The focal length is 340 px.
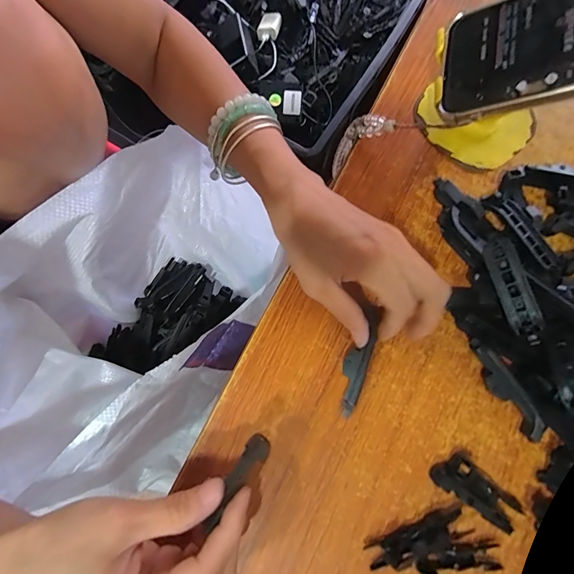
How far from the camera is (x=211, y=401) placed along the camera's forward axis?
0.34 metres

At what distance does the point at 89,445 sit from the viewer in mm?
257

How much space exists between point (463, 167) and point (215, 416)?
277mm

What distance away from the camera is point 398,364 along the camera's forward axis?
0.823 feet

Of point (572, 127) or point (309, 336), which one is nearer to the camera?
point (309, 336)

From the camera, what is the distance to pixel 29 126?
16.8 centimetres

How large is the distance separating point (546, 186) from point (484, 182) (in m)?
0.04

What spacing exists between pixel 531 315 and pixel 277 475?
200mm

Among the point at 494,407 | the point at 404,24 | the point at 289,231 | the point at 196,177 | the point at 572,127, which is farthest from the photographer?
the point at 404,24

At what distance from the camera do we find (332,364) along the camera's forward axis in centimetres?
24.9

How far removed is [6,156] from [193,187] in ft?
0.69

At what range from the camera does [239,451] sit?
234 millimetres

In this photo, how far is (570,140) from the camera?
0.959ft

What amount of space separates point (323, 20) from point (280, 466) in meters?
0.84

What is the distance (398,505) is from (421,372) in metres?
0.09

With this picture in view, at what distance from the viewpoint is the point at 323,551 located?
8.81 inches

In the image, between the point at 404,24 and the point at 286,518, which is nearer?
the point at 286,518

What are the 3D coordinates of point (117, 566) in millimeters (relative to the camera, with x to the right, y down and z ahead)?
(-80, 132, 161)

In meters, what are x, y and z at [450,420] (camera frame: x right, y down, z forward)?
(0.116, 0.096, 0.244)

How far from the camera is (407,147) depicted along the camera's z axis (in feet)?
0.94

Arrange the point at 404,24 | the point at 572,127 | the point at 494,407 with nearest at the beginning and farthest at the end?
the point at 494,407 < the point at 572,127 < the point at 404,24

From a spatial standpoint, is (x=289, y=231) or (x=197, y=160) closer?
(x=289, y=231)

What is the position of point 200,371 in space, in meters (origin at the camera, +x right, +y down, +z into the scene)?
(-0.081, 0.078, 0.317)
